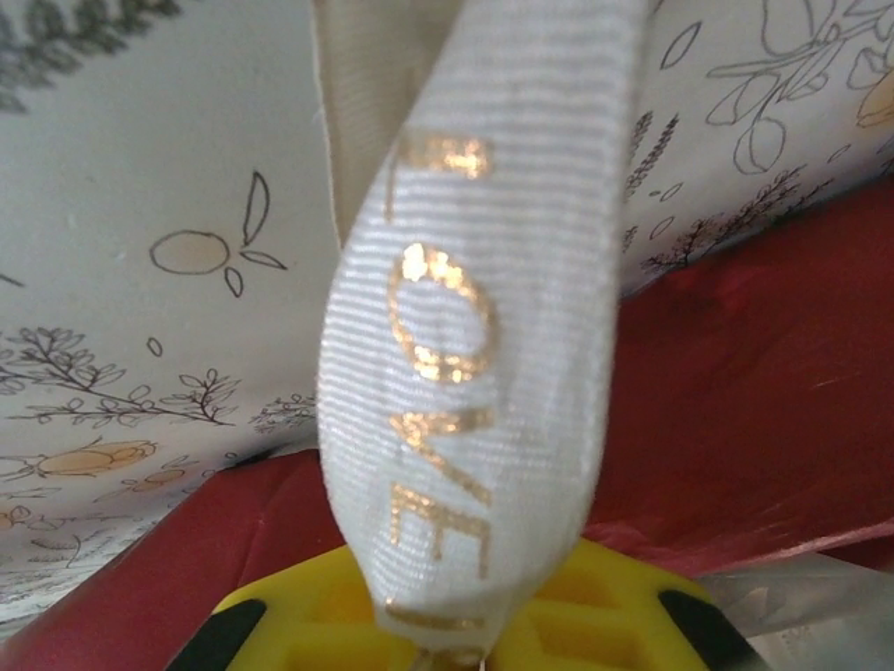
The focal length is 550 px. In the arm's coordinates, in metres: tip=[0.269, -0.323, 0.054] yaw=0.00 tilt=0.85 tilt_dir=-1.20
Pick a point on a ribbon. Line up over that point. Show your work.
Ribbon: at (460, 350)
Going straight down, the gripper lands at: (385, 346)
Error right in the picture ≈ 0.006 m
Error up in the picture ≈ 0.051 m
Picture right, in the arm's axes = (cos(yaw), sin(yaw)) = (cos(0.00), sin(0.00)) = (1.000, 0.000)
Picture up, in the arm's axes = (-sin(yaw), cos(yaw)) = (0.000, 1.000)
Move = error right × picture right + error up × picture up = 0.006 × (1.000, 0.000) + 0.051 × (0.000, 1.000) = (0.006, 0.051) m
Target = tip + move = (0.269, -0.323) + (0.006, 0.051) = (0.275, -0.272) m
Length of the move = √(0.006² + 0.051²) = 0.051 m
Lined up already (within 0.02 m)? 0.051 ≥ 0.02, so no
